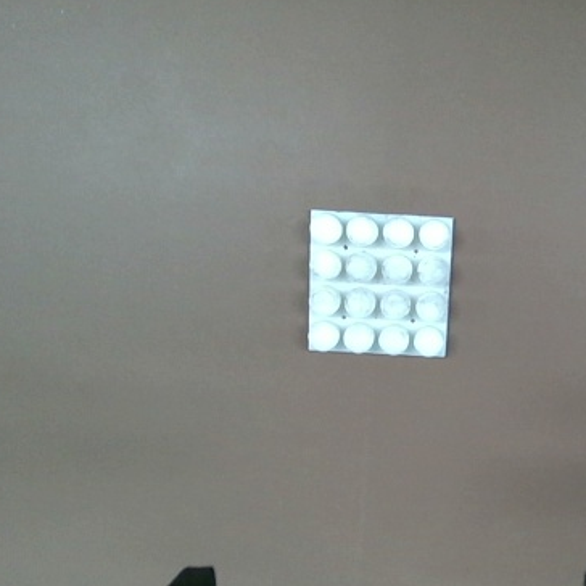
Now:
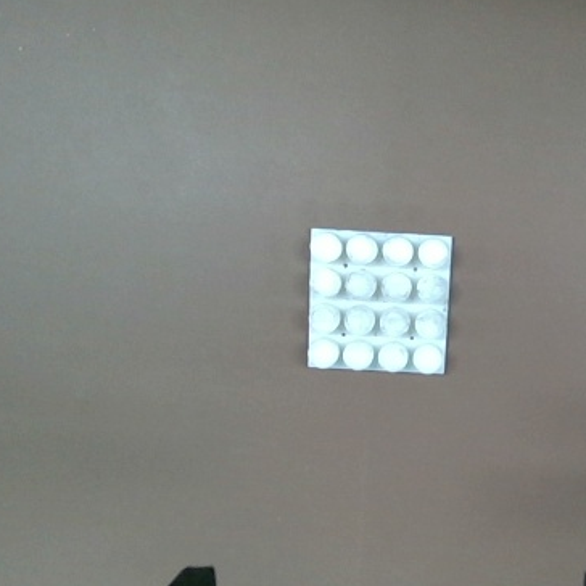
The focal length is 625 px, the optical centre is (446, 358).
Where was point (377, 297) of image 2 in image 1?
[378, 279]
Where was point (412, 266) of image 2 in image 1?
[413, 248]
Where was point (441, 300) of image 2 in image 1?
[442, 282]
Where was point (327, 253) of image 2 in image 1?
[327, 235]
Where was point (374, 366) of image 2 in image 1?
[375, 349]
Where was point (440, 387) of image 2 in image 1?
[441, 370]
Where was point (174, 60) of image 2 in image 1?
[171, 38]
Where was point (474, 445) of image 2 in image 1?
[475, 428]
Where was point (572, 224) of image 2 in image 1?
[574, 205]
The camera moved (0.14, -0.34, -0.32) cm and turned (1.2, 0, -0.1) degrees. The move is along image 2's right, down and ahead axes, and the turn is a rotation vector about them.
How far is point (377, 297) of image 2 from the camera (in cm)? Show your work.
Same point in image 1: (378, 279)
Lens distortion: small
With the camera's turn undone = (378, 279) rotated by (-1.2, 0, 0.1) degrees = (378, 292)
Shift in y = 292 − 297 = -5 px, too small to triangulate
Estimated depth ≈ 56.5 cm
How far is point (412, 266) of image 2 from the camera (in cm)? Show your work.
Same point in image 1: (413, 248)
Lens distortion: small
With the camera's turn undone = (413, 248) rotated by (-1.2, 0, 0.1) degrees = (413, 261)
Shift in y = 261 − 266 = -5 px, too small to triangulate
Estimated depth ≈ 56.1 cm
